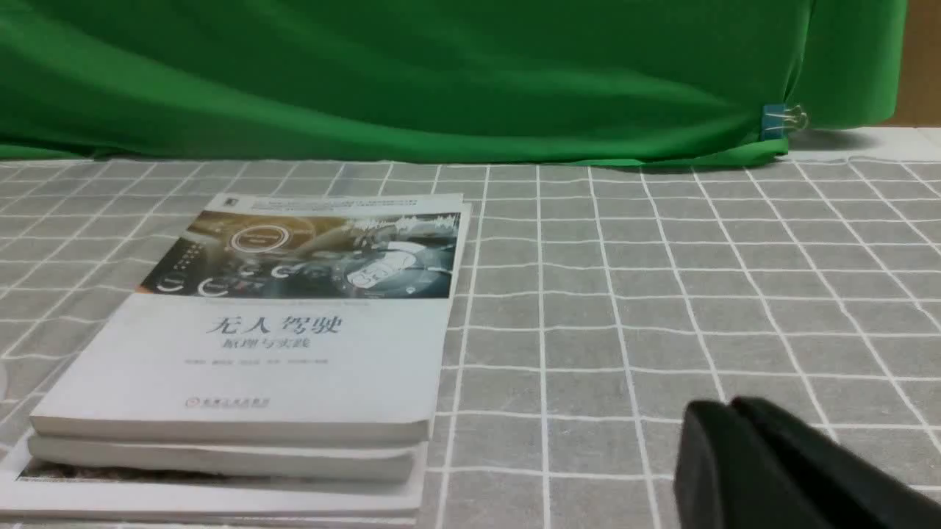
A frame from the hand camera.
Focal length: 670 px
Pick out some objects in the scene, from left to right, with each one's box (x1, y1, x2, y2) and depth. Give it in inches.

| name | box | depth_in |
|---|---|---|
| green cloth | [0, 0, 825, 165] | 23.8 |
| white book | [0, 432, 426, 522] | 12.3 |
| white book | [29, 435, 423, 481] | 11.8 |
| white book | [31, 194, 470, 445] | 14.5 |
| blue binder clip | [760, 104, 809, 141] | 23.9 |

